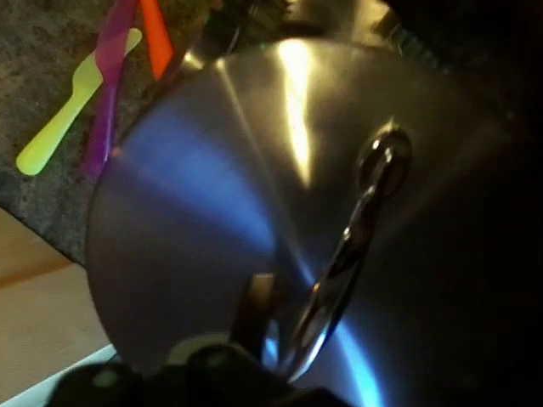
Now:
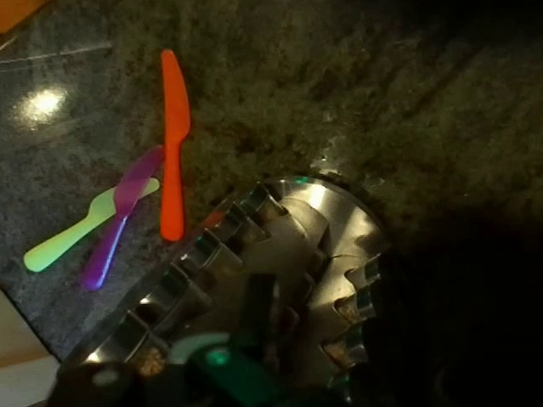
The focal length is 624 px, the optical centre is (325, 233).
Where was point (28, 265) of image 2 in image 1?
[23, 170]
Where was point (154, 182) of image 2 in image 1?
[135, 32]
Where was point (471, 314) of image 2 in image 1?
[496, 84]
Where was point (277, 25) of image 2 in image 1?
out of view
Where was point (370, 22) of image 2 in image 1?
out of view
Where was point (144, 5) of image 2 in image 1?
out of view
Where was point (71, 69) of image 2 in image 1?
out of view
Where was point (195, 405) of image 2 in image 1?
on the gripper
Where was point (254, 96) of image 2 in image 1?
out of view
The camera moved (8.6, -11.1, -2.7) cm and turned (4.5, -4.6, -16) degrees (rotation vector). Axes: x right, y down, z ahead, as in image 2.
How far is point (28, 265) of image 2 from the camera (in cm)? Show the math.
Match in image 1: (23, 170)
Lens distortion: small
Without the rotation = (23, 170) rotated by (-4.5, 4.6, 16) degrees = (105, 149)
Parallax in y = 149 - 265 = -116 px
Pixels from centre = 149 - 233 = -84 px
Depth = (focal length * move down - pixels from centre * move ahead) / parallax = (624 * (-11.1) - (-84) * (-2.7)) / (-116) = (-6926.4 - 226.8) / (-116) = -7153.2 / (-116) = 61.7 cm
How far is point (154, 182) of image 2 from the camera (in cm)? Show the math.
Match in image 1: (135, 32)
Lens distortion: small
Without the rotation = (135, 32) rotated by (-4.5, 4.6, 16) degrees = (245, 52)
Parallax in y = 52 - 182 = -130 px
Pixels from centre = 52 - 233 = -181 px
Depth = (focal length * move down - pixels from centre * move ahead) / parallax = (624 * (-11.1) - (-181) * (-2.7)) / (-130) = (-6926.4 - 488.7) / (-130) = -7415.1 / (-130) = 57.0 cm
